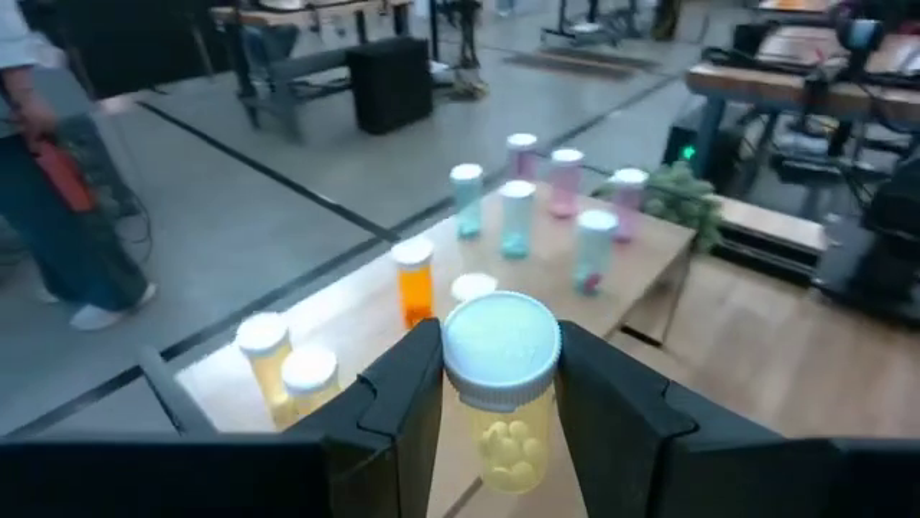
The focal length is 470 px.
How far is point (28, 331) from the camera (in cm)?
178.5
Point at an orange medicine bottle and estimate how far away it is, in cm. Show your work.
Location: (410, 252)
Edges: (398, 285), (432, 279)
Size in pixels = sqrt((432 - 398)^2 + (285 - 279)^2) = 35 px
Actual size ≈ 2.3 cm
Distance from the camera = focal length * actual size / size in pixels = 470 * 2.3 / 35 = 30.9 cm
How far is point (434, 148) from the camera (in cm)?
312.9
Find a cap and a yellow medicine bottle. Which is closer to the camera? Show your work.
Cap: at (311, 364), depth ≈ 22.3 cm
Yellow medicine bottle: at (503, 335), depth ≈ 10.0 cm
Comparison: 10.0 < 22.3
Answer: yellow medicine bottle
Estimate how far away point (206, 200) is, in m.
2.619
